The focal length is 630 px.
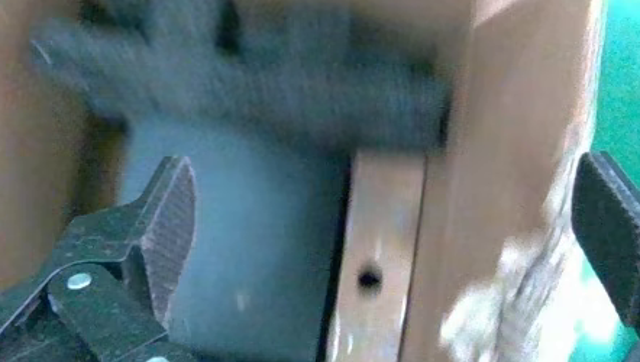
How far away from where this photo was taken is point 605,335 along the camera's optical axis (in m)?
0.427

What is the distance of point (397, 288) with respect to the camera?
1.374 ft

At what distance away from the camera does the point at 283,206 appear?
1.391ft

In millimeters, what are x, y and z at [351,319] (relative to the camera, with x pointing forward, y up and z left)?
(419, -90, -21)

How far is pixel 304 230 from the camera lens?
1.397 feet

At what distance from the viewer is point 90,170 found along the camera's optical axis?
0.440 metres

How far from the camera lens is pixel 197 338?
1.412 ft

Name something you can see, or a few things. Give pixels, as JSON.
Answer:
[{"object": "cardboard box", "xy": [372, 285]}]

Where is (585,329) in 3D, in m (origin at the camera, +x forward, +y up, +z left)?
(0.425, -0.100, -0.180)

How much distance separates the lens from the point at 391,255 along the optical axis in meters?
0.417

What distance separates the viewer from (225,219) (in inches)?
16.67
